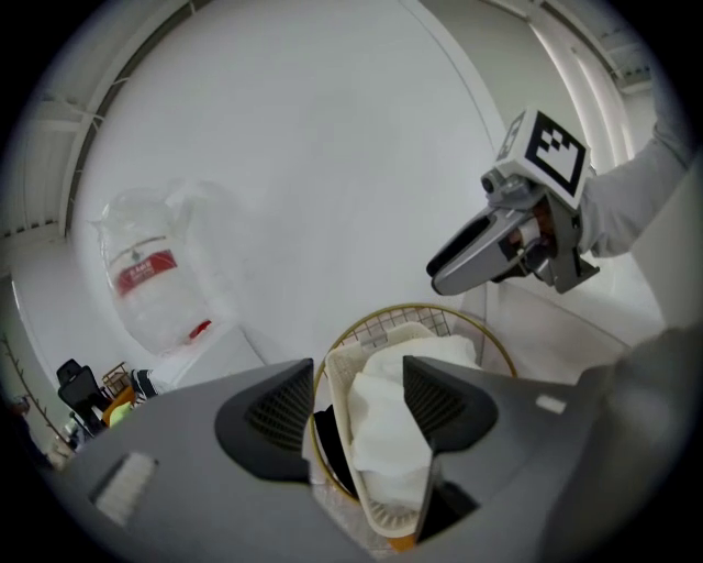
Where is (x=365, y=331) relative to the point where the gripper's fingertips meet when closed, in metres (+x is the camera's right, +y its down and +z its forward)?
(0.024, 0.098, 0.347)

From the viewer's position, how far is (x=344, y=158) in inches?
14.08

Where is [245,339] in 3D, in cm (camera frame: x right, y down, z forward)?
(-36.8, 20.7, 48.4)

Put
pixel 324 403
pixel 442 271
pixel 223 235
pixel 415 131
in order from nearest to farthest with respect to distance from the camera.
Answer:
pixel 442 271, pixel 415 131, pixel 223 235, pixel 324 403

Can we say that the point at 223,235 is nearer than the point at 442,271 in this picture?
No

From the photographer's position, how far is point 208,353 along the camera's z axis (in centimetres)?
33.8

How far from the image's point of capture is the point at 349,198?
1.273 ft

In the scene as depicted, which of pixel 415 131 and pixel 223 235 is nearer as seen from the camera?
pixel 415 131

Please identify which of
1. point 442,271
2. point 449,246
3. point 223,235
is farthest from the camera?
point 223,235

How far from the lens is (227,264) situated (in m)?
0.435

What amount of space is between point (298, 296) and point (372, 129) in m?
0.497

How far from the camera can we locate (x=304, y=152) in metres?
0.350

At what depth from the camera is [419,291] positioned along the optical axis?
46.1 centimetres

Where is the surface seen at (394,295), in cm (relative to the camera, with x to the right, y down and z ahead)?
(11.8, 4.8, 46.4)

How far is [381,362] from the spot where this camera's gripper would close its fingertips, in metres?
0.240

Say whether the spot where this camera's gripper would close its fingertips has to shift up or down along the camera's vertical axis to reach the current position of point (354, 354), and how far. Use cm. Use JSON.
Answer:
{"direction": "down", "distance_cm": 13.0}

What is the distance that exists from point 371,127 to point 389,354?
1.789ft

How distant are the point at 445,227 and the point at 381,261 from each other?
201 mm

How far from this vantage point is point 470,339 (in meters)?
0.480

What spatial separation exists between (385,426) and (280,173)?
0.581m

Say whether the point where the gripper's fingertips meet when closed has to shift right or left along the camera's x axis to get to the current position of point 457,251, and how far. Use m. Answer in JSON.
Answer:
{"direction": "right", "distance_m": 0.113}

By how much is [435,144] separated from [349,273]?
42.3cm

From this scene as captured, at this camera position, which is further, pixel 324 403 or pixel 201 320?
pixel 324 403

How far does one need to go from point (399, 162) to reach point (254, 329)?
667mm

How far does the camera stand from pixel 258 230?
0.409m

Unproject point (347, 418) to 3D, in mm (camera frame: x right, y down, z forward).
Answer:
(-12, 261, 253)

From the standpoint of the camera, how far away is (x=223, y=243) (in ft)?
1.367
